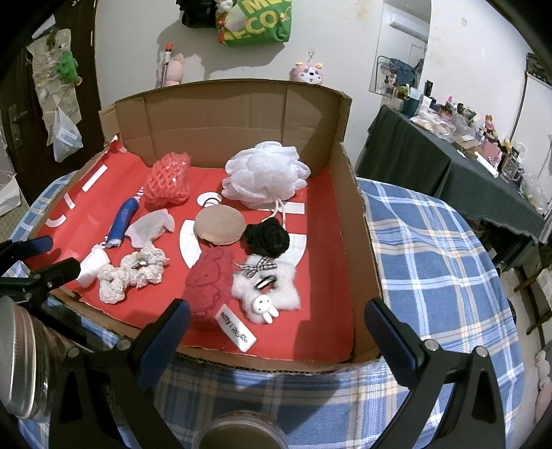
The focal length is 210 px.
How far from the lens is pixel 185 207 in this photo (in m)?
0.242

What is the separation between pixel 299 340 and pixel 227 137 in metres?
0.265

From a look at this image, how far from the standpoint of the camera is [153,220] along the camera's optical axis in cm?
20.4

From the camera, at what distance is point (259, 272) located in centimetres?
17.8

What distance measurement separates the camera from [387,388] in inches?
4.96

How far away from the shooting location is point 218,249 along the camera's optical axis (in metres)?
0.175

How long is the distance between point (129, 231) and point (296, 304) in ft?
0.636

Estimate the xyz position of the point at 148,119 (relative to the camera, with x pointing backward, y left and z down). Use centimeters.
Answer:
(-24.1, 19.6, -18.4)

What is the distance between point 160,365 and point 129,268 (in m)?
0.126

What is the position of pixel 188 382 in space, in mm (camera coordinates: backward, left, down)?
(-123, 66, 108)

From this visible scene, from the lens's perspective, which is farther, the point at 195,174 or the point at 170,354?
the point at 195,174

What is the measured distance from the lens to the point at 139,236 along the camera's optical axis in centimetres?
19.1

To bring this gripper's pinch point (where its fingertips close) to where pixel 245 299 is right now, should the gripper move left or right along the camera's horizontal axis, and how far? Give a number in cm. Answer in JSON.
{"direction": "left", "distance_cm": 2.6}

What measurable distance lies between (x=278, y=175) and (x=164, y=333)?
17.7 cm

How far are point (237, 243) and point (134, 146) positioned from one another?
26.5 cm

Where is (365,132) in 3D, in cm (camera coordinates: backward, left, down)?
(-103.7, -51.3, -62.2)

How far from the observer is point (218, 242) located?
19.9cm

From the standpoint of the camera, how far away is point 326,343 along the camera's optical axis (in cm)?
14.6

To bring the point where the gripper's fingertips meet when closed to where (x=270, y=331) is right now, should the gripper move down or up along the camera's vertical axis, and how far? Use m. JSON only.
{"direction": "down", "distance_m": 0.035}

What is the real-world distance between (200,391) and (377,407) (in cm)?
13.9

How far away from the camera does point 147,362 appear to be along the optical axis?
58mm

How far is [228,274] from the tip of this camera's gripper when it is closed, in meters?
0.048

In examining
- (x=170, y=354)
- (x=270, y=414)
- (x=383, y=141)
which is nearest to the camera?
(x=170, y=354)

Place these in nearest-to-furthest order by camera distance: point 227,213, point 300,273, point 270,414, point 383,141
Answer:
point 270,414 → point 300,273 → point 227,213 → point 383,141

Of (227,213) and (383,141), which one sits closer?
(227,213)

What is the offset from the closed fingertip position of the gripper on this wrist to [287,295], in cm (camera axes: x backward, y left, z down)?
(-3.8, -0.8, 0.9)

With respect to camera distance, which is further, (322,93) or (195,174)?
(195,174)
